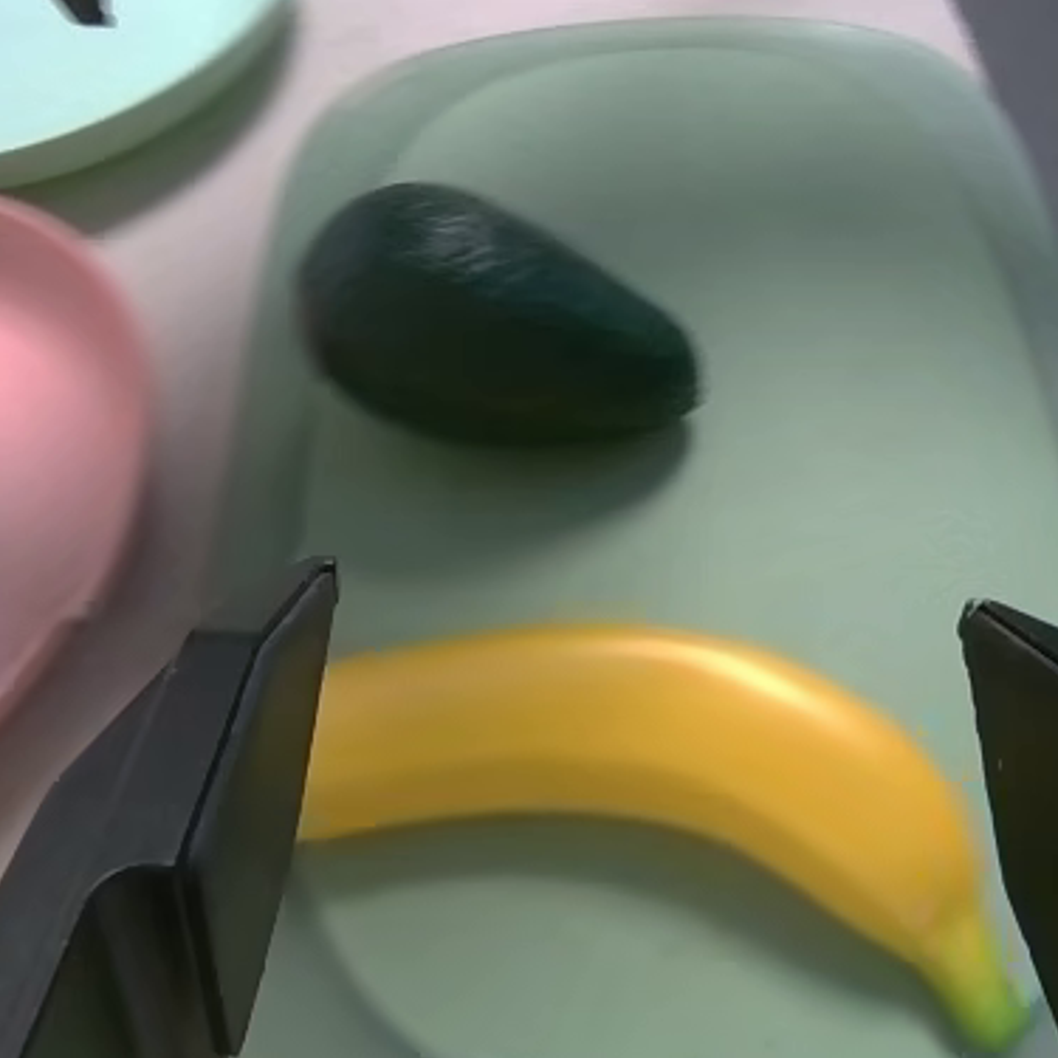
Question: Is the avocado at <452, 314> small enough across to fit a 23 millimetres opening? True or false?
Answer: false

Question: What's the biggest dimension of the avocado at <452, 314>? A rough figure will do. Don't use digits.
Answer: eighty-five millimetres

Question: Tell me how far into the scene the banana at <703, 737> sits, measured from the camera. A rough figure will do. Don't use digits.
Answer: one hundred eighty-nine millimetres

